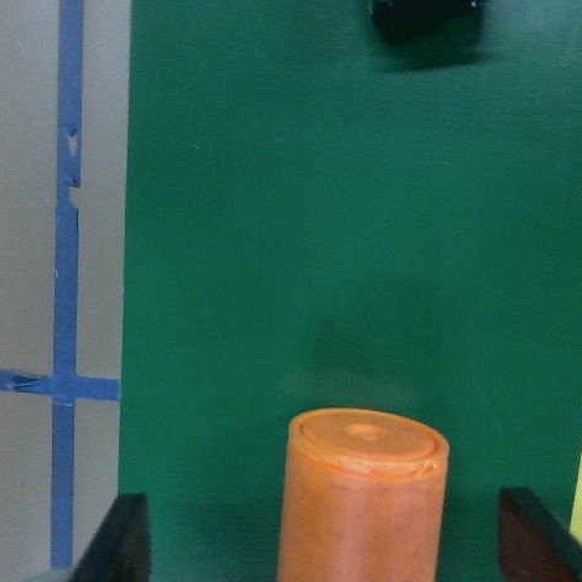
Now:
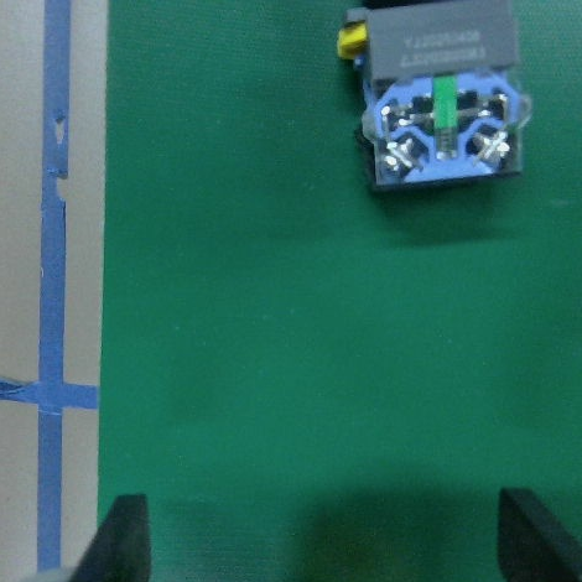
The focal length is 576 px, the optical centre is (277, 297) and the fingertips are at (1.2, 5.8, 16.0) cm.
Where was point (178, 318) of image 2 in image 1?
[198, 302]
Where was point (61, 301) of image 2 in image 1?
[74, 300]
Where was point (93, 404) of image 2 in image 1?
[105, 396]
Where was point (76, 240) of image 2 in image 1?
[89, 244]
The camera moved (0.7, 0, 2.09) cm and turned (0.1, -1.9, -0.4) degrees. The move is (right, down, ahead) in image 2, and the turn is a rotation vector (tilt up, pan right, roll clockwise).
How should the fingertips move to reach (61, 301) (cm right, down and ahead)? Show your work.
Match in image 1: (74, 300)
Lens distortion: small
Without the rotation = (74, 300) rotated by (-0.1, 1.9, 0.4) degrees = (95, 300)
Shift in x = 95 - 61 = 34 px
Pixels from centre = 95 - 277 = -182 px
Depth = (focal length × move right - pixels from centre × move ahead) / shift = (576 × 0.7 - (-182) × 2.09) / 34 = (403.2 - (-380.38)) / 34 = 783.58 / 34 = 23.0 cm
Right of the camera = (x - centre x) × depth / focal length = (61 - 277) × 23.0 / 576 = -8.6 cm
Down from the camera = (y - centre y) × depth / focal length = (301 - 297) × 23.0 / 576 = 0.2 cm
Offset = (right, down, depth) - fingertips = (-8.6, 0.2, 23.0) - (1.2, 5.8, 16.0) = (-9.8, -5.6, 7.0) cm
Between the fingers? no
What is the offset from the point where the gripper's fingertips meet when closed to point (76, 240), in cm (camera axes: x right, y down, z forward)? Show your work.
Match in image 1: (89, 244)
Lens distortion: small
Without the rotation = (89, 244) rotated by (-0.1, 1.9, 0.4) degrees = (110, 244)
Shift in x = 110 - 76 = 34 px
Pixels from centre = 110 - 277 = -167 px
Depth = (focal length × move right - pixels from centre × move ahead) / shift = (576 × 0.7 - (-167) × 2.09) / 34 = (403.2 - (-349.03)) / 34 = 752.23 / 34 = 22.1 cm
Right of the camera = (x - centre x) × depth / focal length = (76 - 277) × 22.1 / 576 = -7.7 cm
Down from the camera = (y - centre y) × depth / focal length = (240 - 297) × 22.1 / 576 = -2.2 cm
Offset = (right, down, depth) - fingertips = (-7.7, -2.2, 22.1) - (1.2, 5.8, 16.0) = (-8.9, -8.0, 6.1) cm
Between the fingers? no
